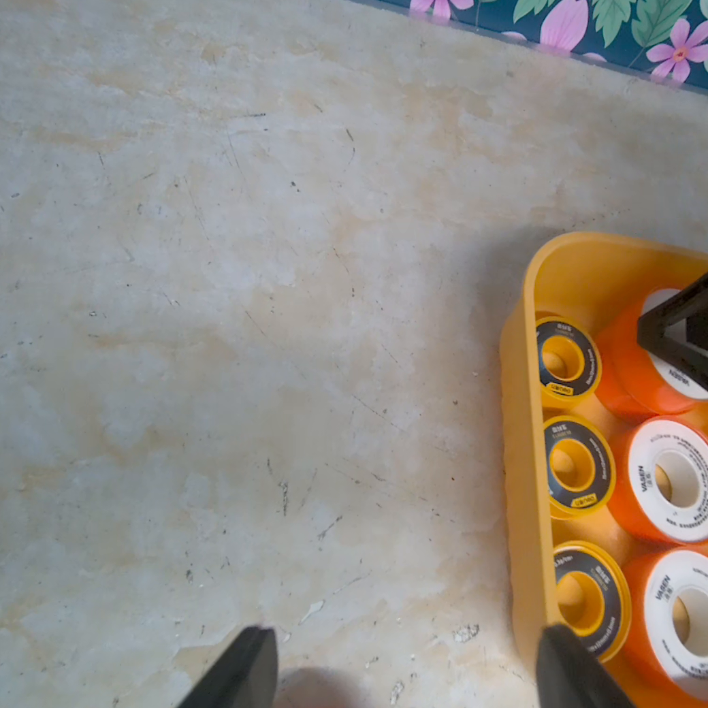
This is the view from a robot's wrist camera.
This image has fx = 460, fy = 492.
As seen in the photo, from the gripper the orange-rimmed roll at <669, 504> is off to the right.
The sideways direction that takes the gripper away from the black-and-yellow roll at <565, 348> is left.
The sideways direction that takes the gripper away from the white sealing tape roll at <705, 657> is left.
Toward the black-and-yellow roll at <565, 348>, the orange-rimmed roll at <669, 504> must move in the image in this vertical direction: up.
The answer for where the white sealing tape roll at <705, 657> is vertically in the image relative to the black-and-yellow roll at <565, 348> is down.
